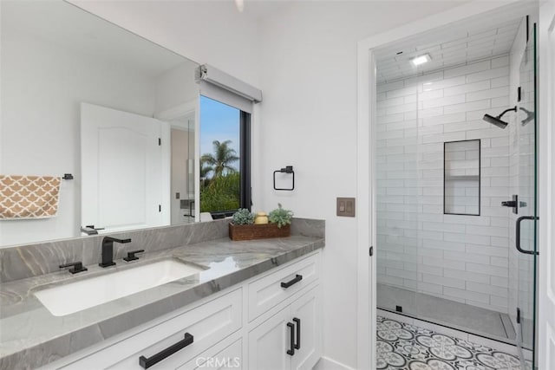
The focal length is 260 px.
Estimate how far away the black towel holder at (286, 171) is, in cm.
189.5
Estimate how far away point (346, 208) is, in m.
1.669
